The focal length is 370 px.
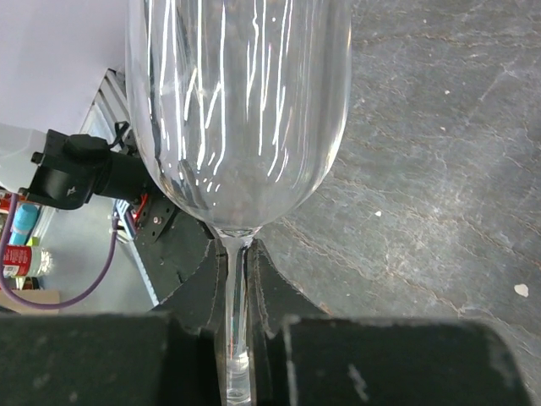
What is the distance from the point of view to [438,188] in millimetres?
258

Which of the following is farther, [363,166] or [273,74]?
[363,166]

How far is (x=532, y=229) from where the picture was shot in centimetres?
22.1

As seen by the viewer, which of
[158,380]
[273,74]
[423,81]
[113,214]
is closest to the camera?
[158,380]

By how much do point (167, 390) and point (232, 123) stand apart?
0.263 ft

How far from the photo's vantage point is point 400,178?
27.5 cm

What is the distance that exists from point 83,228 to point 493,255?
0.63 meters

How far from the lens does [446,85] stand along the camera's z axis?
0.870 feet

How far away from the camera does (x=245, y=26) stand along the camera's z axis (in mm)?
90

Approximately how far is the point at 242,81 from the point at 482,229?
0.20 m

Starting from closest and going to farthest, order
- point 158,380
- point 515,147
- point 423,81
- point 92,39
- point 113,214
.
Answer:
point 158,380 → point 515,147 → point 423,81 → point 113,214 → point 92,39

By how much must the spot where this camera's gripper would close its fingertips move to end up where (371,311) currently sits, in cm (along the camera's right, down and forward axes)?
(8.6, 6.2, 12.4)

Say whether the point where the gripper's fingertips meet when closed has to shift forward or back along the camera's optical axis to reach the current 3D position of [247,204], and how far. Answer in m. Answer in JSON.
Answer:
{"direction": "back", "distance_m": 0.037}

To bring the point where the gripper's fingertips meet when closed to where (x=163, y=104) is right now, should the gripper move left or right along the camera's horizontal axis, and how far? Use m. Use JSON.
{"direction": "left", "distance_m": 0.019}

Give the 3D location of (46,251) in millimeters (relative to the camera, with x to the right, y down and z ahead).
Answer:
(-476, 103, 735)

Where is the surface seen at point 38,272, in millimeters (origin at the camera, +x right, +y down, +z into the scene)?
(-484, 145, 721)

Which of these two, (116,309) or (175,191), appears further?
(116,309)

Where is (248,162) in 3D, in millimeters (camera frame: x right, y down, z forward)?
(-7, -12, 106)

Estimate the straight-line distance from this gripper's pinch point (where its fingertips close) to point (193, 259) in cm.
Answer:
27.9

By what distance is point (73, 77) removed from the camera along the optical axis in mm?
660

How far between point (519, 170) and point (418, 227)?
0.07 metres

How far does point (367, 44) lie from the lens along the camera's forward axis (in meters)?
0.31

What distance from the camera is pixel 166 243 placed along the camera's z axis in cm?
45.3

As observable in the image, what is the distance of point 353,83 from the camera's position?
31.5 cm

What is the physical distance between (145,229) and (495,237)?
1.291 ft

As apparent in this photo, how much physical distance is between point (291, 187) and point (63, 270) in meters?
0.70

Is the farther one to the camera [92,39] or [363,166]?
[92,39]
